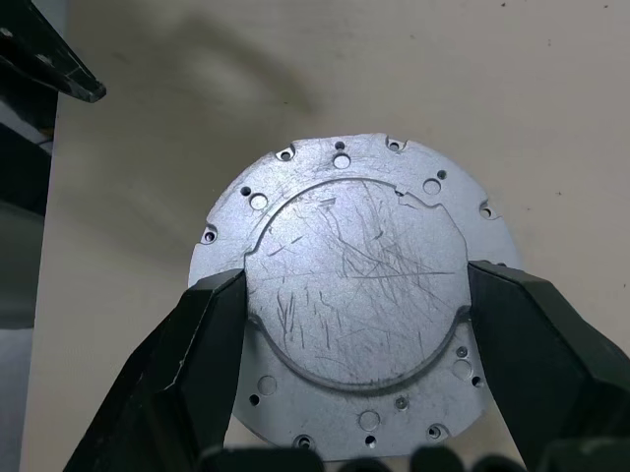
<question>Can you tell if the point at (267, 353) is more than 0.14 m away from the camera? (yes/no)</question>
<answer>No.</answer>
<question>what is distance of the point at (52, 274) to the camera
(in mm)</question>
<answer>136 mm.</answer>
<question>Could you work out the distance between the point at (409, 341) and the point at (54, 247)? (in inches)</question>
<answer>5.0 in.</answer>
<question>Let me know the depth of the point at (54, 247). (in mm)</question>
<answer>139 mm.</answer>
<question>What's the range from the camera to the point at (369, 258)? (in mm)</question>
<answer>98 mm.</answer>
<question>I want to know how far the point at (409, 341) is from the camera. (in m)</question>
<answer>0.092 m.</answer>
